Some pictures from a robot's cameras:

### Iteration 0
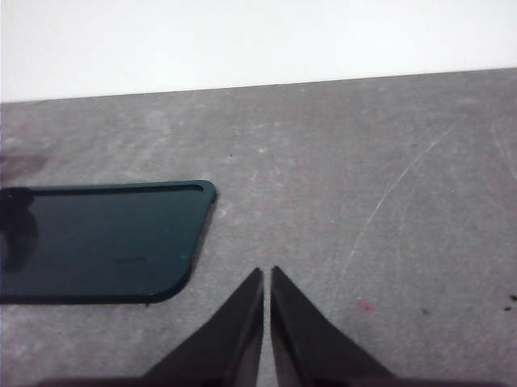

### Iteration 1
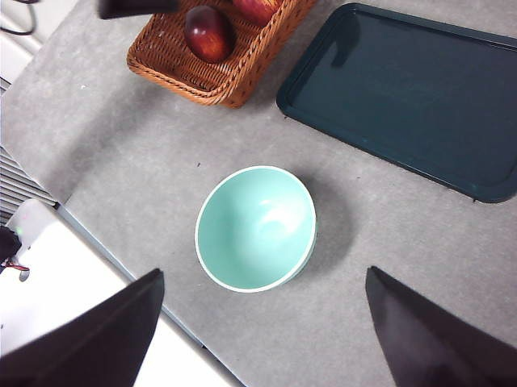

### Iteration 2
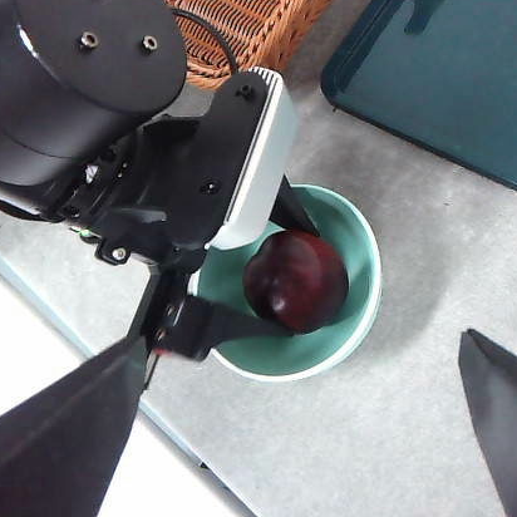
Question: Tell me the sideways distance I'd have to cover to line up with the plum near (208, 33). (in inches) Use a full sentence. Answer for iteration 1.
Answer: Relative to the jaws, the side-to-side position of the plum near (208, 33) is 2.7 inches to the left.


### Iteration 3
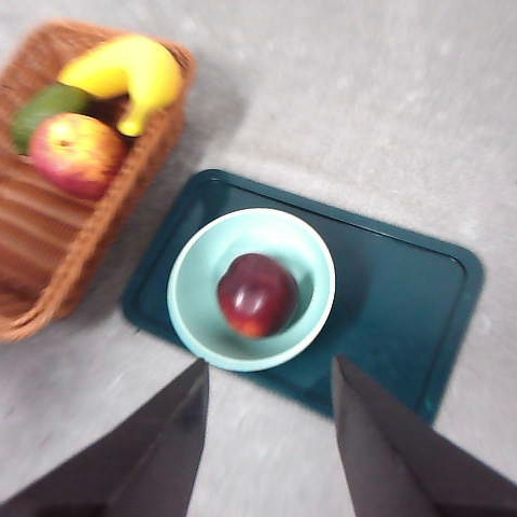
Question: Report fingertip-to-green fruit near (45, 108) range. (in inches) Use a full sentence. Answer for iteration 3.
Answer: The straight-line distance between the gripper tips and the green fruit near (45, 108) is 15.7 inches.

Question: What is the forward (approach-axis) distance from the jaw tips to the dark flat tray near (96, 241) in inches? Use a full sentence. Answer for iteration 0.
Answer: The approach-axis offset between the TCP and the dark flat tray near (96, 241) is 7.6 inches.

